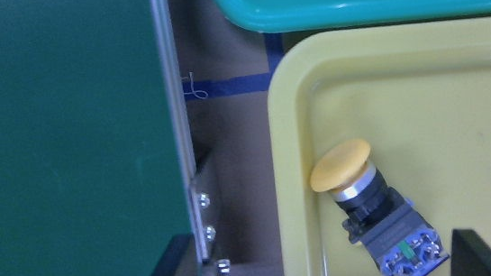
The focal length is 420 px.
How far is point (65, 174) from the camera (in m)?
0.17
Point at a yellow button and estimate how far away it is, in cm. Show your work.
Location: (343, 161)
Edge pixels: (313, 189), (367, 141)
Apparent size = √((367 − 313)² + (189 − 141)²) = 72 px
True size ≈ 3.8 cm
Depth = focal length × true size ÷ apparent size = 420 × 3.8 ÷ 72 = 22.2 cm
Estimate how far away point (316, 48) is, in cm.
21.1
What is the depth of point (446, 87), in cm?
24.3
